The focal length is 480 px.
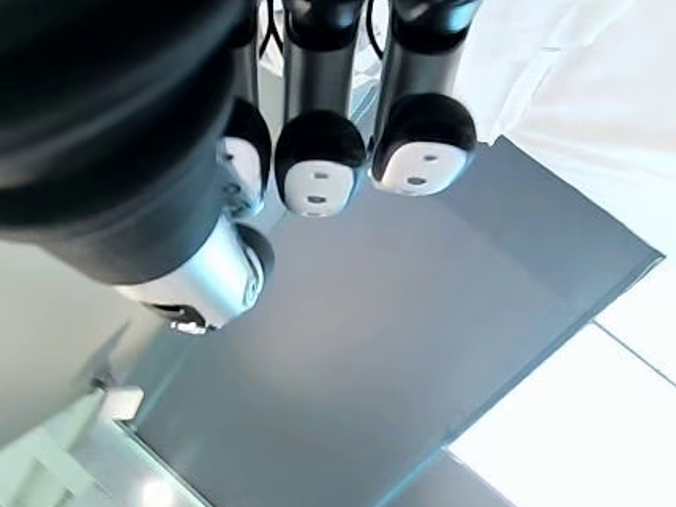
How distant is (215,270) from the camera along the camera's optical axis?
3.57 inches

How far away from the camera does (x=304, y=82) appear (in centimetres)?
13.1

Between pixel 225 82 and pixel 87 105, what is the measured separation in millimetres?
21

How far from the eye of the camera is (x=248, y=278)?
114 mm

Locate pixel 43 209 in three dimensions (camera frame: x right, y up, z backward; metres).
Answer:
(-0.034, 0.005, -0.051)

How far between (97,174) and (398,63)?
82mm

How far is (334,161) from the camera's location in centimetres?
11.2

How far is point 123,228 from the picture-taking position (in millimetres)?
59

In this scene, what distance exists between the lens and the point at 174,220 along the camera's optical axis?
0.212 ft

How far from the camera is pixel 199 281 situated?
8.8 cm

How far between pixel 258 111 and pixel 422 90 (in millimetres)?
39

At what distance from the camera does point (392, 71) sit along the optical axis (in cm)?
11.6

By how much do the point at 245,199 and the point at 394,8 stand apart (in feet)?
0.172

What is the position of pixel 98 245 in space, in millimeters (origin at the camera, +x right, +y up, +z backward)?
(-34, 1, -64)

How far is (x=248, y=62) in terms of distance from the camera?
0.109 meters

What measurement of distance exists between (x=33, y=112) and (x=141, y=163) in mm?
13

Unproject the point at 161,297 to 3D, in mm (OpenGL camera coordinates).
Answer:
(-35, -9, -90)
